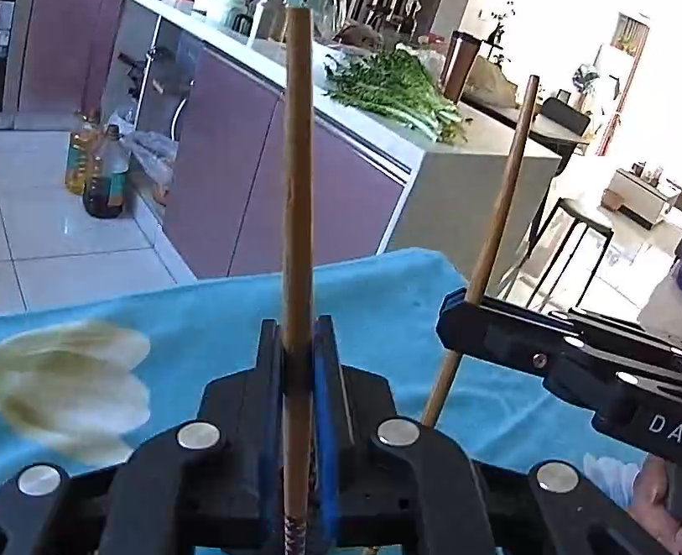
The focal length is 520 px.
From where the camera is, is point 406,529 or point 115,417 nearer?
point 406,529

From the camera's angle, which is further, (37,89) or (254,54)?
(37,89)

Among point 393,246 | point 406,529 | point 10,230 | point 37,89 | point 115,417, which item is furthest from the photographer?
point 37,89

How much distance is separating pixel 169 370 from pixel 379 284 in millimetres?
270

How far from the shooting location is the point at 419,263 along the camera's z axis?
637mm

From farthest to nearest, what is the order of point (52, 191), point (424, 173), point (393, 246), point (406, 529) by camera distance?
point (52, 191) > point (393, 246) > point (424, 173) > point (406, 529)

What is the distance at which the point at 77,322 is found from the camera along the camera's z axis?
351 mm

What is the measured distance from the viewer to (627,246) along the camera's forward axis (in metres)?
4.050

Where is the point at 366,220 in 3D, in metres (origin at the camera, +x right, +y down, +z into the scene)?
(0.046, -0.103, 0.939)

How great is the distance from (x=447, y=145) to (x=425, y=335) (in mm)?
489

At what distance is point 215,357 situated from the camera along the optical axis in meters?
0.398

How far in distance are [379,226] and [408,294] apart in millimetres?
358

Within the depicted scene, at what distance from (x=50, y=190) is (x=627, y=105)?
5.729 metres

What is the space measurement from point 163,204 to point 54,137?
0.952 metres

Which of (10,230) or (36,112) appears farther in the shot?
(36,112)

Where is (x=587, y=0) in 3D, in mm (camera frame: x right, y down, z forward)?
(2946, -3038, 4847)

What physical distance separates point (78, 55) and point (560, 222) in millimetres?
3016

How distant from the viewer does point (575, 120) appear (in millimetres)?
2583

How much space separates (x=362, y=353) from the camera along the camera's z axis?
0.472 meters

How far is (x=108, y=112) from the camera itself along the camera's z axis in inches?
74.78

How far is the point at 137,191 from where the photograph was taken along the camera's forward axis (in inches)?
69.49

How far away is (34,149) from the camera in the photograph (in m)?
1.940

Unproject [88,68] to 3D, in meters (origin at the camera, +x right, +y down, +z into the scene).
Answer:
(-1.173, -0.950, 2.056)
